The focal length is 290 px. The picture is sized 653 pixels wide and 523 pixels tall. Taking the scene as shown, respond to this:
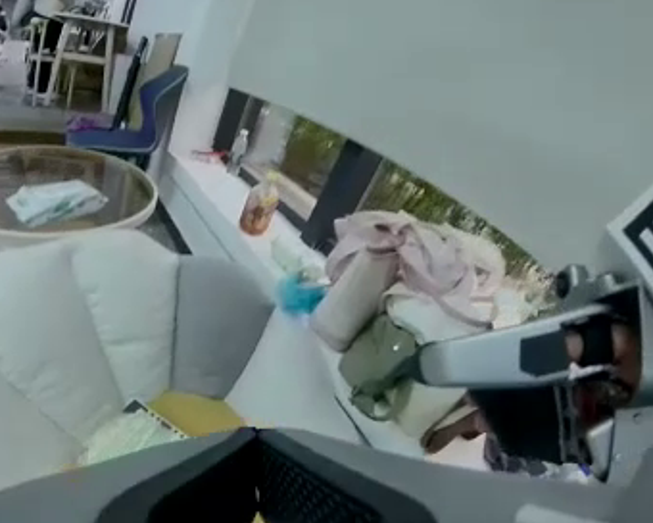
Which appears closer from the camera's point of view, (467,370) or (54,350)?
(467,370)

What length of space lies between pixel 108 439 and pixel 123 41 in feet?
9.066

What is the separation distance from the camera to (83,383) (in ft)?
1.202

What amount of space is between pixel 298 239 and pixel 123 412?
0.776 m

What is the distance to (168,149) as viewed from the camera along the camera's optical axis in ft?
4.349

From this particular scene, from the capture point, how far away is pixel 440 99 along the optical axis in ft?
2.274

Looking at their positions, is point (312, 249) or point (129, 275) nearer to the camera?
point (129, 275)

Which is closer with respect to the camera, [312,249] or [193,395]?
[193,395]

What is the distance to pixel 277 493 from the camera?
82 mm

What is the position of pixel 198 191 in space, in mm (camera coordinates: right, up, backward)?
(-506, 295, -1090)

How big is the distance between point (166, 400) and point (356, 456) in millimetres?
589

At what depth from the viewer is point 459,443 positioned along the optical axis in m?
0.605

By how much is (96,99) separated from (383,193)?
8.470ft

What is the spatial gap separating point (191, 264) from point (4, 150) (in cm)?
77.5

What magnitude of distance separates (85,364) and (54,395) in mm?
78

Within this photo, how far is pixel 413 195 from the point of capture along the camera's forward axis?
1044 millimetres

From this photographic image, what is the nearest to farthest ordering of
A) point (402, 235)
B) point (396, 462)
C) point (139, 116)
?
1. point (396, 462)
2. point (402, 235)
3. point (139, 116)

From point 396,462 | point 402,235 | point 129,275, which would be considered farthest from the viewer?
point 402,235

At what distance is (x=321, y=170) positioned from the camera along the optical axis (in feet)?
4.579

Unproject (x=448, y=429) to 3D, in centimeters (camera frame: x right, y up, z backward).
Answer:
(24.7, -31.3, -50.8)

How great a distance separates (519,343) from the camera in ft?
0.445

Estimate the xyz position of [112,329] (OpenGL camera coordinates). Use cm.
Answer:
(-39.8, -12.6, -44.0)

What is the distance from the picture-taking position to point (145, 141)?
1138mm
